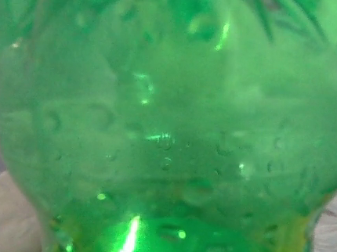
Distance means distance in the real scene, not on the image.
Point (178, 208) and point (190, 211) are 2 millimetres apart.
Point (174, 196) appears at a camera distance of 51 millimetres.
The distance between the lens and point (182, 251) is 44 millimetres.
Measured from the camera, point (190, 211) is 49 millimetres away.
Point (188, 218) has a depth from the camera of 48 millimetres.
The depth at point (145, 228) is 46 millimetres.
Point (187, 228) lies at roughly 46 millimetres from the camera.
